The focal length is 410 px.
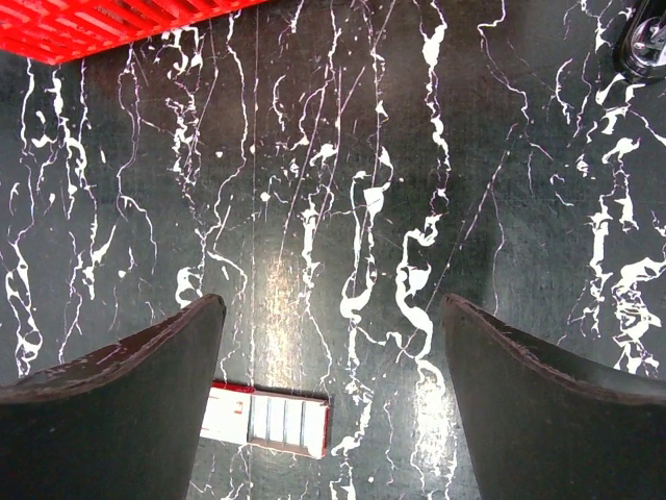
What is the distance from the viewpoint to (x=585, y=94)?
0.835 ft

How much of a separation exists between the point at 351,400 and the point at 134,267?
7.80 inches

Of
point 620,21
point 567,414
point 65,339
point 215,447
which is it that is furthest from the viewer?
point 65,339

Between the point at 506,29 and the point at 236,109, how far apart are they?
192 mm

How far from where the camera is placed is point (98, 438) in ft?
0.235

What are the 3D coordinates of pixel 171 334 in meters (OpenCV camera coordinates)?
(-0.043, 0.021, 0.104)

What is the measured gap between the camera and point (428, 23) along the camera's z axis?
0.272 meters

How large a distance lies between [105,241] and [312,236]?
17.3 cm

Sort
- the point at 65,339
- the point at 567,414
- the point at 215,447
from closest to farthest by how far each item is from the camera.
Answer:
the point at 567,414, the point at 215,447, the point at 65,339

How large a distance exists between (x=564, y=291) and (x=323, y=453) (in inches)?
7.80

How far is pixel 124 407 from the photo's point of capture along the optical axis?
80 millimetres

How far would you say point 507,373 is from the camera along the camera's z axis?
93 millimetres

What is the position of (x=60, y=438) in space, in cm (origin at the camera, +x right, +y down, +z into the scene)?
(-4.2, 2.8, 6.2)

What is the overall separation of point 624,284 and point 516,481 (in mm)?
219

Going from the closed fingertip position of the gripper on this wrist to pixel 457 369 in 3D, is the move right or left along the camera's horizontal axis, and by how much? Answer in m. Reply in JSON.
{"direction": "right", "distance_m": 0.040}

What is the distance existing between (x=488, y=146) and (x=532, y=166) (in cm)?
3.0

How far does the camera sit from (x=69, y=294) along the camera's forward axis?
1.105ft

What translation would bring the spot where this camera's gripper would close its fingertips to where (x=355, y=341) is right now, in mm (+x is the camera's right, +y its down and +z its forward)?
(15, 42, 141)

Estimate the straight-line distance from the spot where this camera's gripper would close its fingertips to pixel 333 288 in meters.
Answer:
0.142

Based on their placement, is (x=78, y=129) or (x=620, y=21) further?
(x=78, y=129)

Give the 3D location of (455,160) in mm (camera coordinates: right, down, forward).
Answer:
(79, -62, 272)

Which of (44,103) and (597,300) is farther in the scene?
(44,103)

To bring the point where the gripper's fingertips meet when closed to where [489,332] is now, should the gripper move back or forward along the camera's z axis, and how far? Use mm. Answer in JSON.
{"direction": "back", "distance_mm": 44}

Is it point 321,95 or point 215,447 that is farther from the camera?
point 215,447

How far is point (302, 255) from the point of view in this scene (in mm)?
295

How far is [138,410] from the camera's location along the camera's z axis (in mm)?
86

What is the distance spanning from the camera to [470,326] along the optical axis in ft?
0.384
